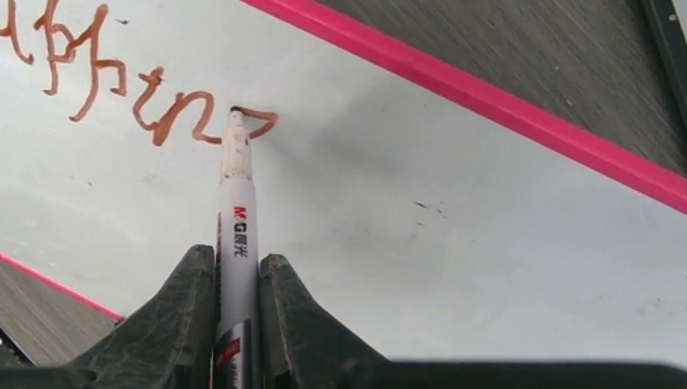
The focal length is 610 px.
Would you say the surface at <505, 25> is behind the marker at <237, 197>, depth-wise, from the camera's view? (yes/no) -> yes
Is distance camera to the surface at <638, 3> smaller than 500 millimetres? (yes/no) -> yes
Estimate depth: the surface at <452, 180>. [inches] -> I'd say 6.8 inches.
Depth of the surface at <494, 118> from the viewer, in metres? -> I'd estimate 0.151 metres.
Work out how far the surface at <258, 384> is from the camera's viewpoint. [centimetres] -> Roughly 10.9 centimetres from the viewpoint.
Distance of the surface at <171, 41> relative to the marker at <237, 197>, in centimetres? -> Somewhere around 5.2 centimetres.
